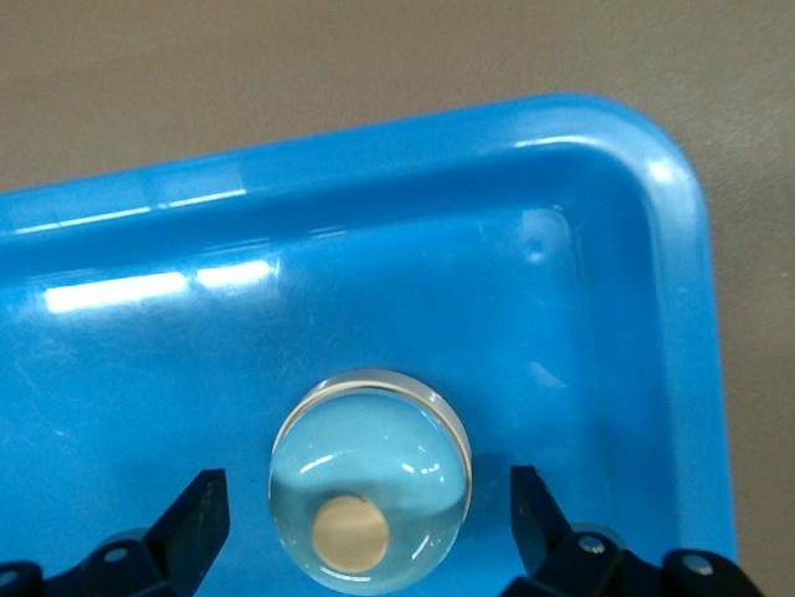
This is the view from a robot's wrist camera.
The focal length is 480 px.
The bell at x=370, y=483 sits 1.6 in from the gripper's fingertips.
